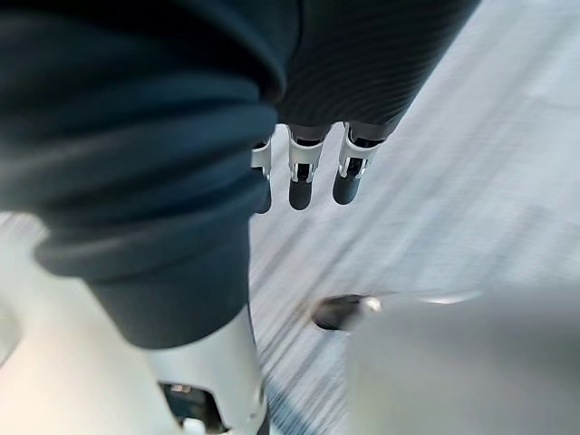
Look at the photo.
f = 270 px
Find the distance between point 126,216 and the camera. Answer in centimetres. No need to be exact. 5 cm
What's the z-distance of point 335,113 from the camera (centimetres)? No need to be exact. 9 cm
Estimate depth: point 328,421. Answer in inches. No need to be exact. 20 in
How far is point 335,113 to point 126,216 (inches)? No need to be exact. 3 in
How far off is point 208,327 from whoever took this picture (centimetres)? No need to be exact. 7 cm
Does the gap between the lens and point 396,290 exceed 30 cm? yes
